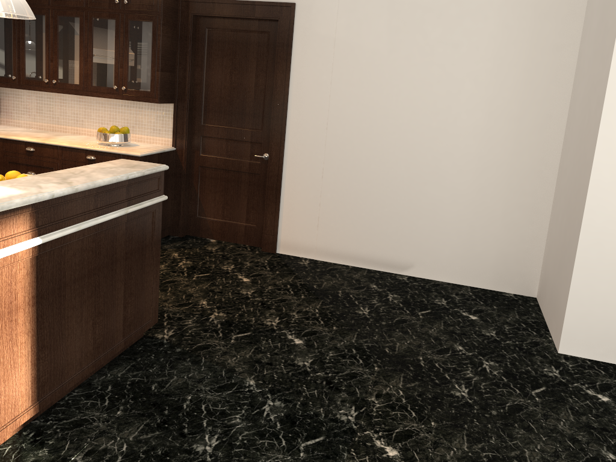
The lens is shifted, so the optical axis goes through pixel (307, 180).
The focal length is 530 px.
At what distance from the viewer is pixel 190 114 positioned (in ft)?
17.2

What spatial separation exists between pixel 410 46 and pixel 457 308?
2.21 meters

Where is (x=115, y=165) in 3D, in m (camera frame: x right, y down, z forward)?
(-1.08, -0.08, 2.98)

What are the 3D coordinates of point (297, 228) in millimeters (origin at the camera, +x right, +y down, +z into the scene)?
(-100, 458, 5064)

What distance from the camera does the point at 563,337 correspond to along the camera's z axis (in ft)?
11.7

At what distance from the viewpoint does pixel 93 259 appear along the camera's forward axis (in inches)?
103

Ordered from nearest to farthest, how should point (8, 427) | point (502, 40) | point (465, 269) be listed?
1. point (8, 427)
2. point (502, 40)
3. point (465, 269)

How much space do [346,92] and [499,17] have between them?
54.8 inches

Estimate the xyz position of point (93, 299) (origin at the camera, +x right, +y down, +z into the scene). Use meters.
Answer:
(-1.08, 0.60, 2.67)

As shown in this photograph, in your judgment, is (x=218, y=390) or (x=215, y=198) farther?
(x=215, y=198)

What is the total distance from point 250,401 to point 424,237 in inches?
98.1

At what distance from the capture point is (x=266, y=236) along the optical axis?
514 centimetres

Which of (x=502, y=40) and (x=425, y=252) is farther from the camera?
(x=425, y=252)

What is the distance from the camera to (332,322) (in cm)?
374

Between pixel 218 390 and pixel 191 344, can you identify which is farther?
pixel 191 344

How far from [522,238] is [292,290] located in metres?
2.01

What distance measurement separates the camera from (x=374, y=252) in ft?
16.0

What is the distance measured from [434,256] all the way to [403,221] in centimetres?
41

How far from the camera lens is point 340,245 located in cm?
497

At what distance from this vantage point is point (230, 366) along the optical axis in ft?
10.0

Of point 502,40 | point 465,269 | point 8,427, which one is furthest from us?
point 465,269

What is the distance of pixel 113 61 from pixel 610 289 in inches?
176

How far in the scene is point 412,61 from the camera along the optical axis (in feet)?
14.9
